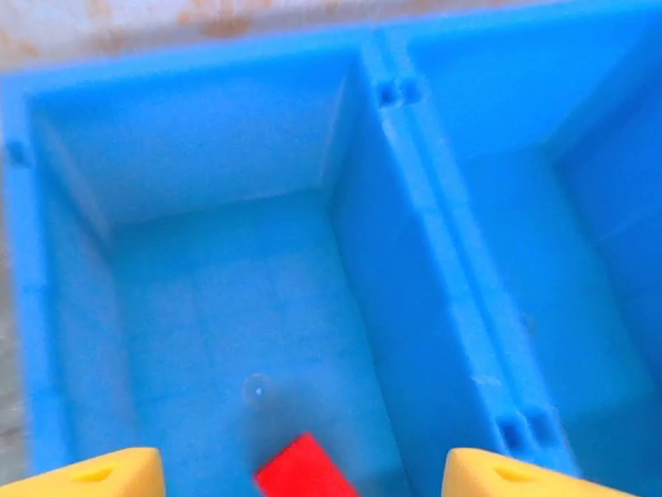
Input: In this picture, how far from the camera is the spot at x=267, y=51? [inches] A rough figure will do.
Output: approximately 8in
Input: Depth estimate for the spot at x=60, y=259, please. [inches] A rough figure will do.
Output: approximately 7in
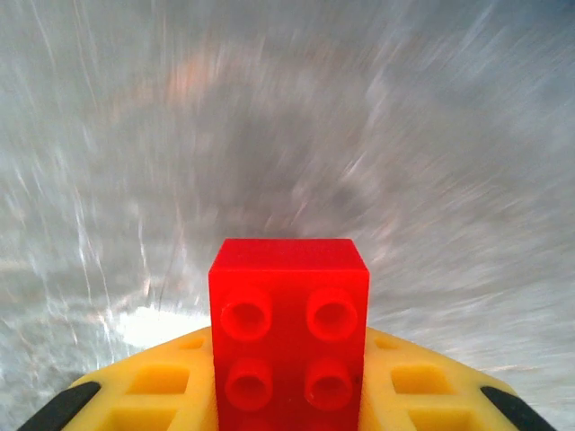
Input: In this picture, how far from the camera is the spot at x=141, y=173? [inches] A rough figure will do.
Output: approximately 5in
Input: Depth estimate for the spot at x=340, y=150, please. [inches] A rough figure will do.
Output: approximately 5in
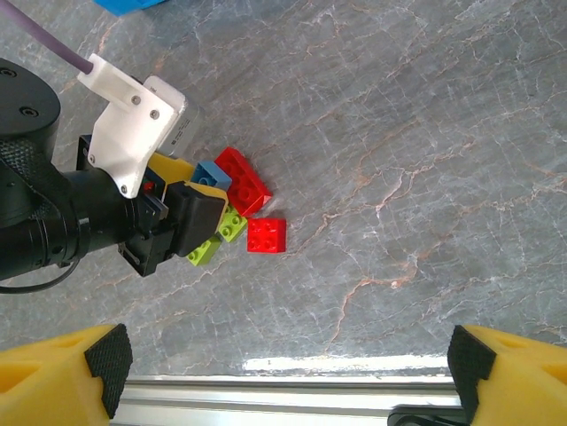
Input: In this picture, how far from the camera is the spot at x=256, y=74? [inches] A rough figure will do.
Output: approximately 14in
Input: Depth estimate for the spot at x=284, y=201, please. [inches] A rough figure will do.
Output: approximately 13in
